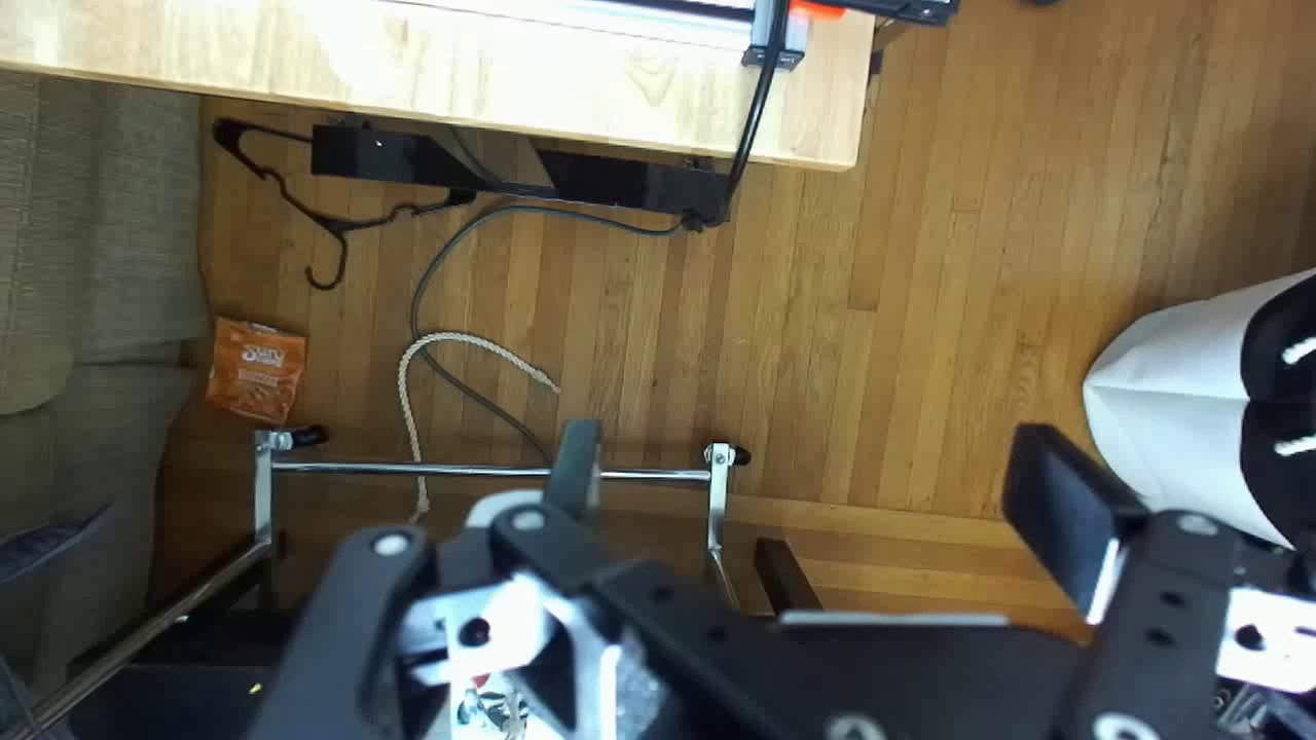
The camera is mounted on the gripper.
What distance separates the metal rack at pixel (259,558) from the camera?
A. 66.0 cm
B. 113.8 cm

B

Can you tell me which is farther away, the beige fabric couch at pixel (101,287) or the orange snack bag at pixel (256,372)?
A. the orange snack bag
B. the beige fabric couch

A

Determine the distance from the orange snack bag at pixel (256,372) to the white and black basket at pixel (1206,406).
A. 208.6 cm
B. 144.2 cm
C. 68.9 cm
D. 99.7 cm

B

